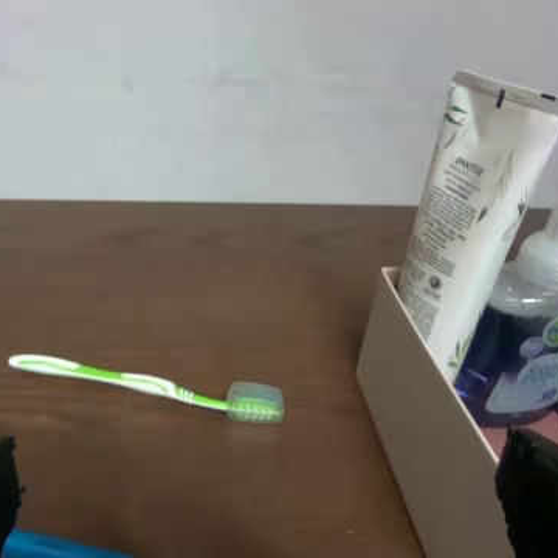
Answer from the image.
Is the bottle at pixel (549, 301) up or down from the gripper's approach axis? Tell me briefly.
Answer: Shift down.
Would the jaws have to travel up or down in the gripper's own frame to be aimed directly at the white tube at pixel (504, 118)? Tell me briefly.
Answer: Move the gripper up.
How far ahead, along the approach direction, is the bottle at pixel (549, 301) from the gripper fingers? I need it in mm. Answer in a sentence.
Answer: The gripper's remaining advance to be level with the bottle at pixel (549, 301) is 177 millimeters.
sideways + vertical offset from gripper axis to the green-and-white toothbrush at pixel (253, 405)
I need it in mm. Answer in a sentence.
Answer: It's 4 millimeters right and 139 millimeters down in the gripper's frame.
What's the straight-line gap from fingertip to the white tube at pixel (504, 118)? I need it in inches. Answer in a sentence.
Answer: The distance from the fingertips to the white tube at pixel (504, 118) is 8.5 inches.
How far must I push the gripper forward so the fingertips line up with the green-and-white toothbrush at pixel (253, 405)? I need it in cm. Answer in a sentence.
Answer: In the gripper's forward direction, the gap from the tips to the green-and-white toothbrush at pixel (253, 405) measures 18.1 centimeters.
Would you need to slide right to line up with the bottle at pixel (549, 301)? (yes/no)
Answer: Yes
